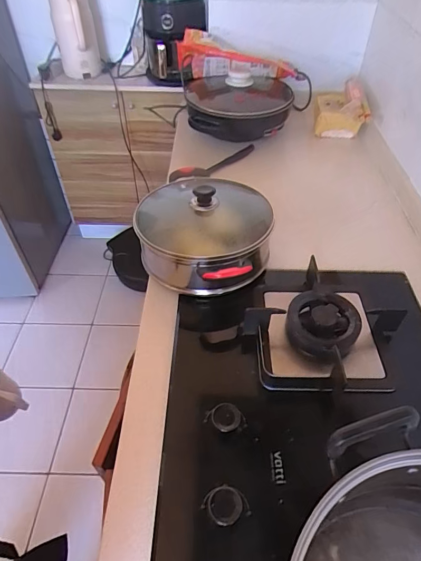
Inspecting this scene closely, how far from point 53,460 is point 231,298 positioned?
97.0 centimetres

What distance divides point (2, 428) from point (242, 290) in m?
1.095

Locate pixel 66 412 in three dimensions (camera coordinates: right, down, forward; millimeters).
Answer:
(-528, 483, 1385)

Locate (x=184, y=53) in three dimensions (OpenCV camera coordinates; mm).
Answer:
(-77, -682, 1133)

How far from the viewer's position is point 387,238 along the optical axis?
0.885 m

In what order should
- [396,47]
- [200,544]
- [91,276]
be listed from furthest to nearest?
1. [91,276]
2. [396,47]
3. [200,544]

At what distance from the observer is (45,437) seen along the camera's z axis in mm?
1313

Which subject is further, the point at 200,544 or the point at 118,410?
the point at 200,544

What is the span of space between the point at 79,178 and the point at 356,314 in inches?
64.09

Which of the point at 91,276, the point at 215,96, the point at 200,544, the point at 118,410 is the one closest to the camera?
the point at 118,410

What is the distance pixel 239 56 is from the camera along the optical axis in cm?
107.0

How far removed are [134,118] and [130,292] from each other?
2.533 feet

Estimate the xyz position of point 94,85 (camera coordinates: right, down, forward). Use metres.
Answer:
(-0.492, -0.826, 1.595)

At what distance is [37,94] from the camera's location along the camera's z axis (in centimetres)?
160.1

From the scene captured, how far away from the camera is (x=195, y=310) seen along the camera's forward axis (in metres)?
0.740

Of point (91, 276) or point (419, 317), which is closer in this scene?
point (419, 317)

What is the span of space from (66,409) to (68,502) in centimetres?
31.4

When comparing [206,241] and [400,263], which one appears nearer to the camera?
[206,241]

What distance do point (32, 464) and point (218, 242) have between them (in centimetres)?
103.3

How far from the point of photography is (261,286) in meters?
0.719

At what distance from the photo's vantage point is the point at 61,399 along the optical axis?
141.7 cm

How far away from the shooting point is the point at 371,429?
0.298 meters

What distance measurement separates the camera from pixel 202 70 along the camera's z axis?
3.926 feet
